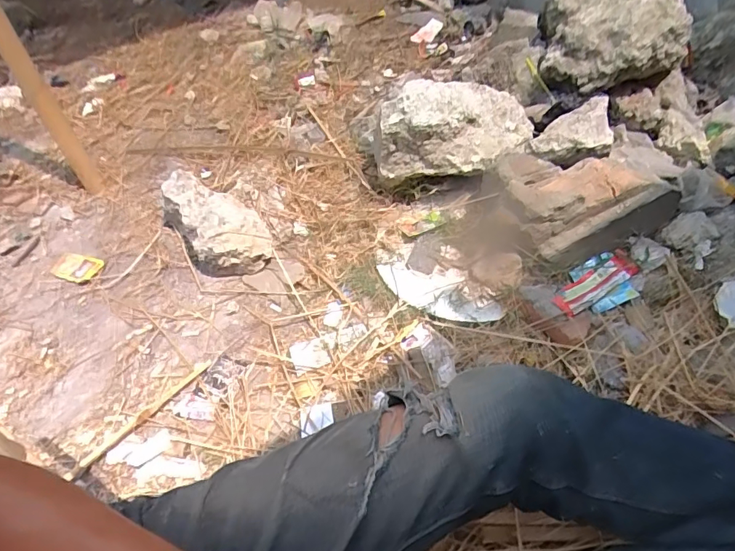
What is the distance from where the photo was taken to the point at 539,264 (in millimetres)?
892

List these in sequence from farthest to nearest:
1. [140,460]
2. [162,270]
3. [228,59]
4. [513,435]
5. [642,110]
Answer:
1. [228,59]
2. [642,110]
3. [162,270]
4. [140,460]
5. [513,435]

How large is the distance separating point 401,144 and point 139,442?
0.749 m

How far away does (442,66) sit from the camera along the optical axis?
1.479 m

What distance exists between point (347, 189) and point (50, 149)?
80.0 centimetres

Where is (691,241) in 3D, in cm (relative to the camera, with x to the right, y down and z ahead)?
(62.7, -6.5, 91.2)

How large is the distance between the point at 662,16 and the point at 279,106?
0.975 m

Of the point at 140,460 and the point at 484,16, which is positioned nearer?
the point at 140,460

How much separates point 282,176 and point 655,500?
99.6 centimetres

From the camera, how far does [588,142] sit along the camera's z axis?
3.210ft

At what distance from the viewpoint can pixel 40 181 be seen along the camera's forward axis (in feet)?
3.824

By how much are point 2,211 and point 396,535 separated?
121.1cm

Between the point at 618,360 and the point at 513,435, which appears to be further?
the point at 618,360

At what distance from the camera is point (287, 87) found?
1451mm

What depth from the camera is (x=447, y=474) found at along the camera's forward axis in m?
0.412

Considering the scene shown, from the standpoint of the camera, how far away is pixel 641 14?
1030mm

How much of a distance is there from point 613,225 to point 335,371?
1.918 feet

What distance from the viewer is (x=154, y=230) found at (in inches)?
42.87

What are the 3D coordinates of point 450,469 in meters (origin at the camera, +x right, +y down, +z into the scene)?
(0.072, 0.170, 0.412)

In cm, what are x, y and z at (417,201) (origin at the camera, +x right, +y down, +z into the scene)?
(11.7, -17.4, 110.3)

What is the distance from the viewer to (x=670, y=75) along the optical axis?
118.1cm

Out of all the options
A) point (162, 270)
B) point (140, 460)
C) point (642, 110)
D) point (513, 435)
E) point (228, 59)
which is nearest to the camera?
point (513, 435)

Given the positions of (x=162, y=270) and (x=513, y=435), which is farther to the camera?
(x=162, y=270)
